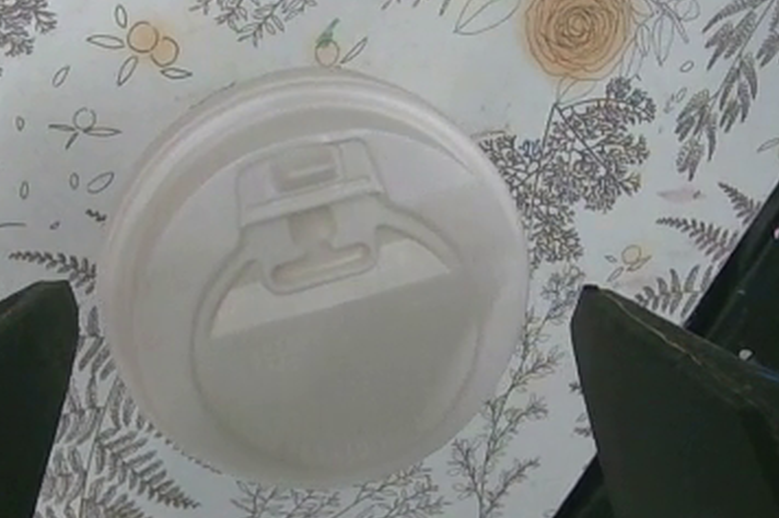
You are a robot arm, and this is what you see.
Hey, how wide's the white lid? In inches, please. A rough figure will do. Just the number. Answer: 3
distance camera the white lid
In inches, please. A rough figure will do. Just the number. Answer: 6
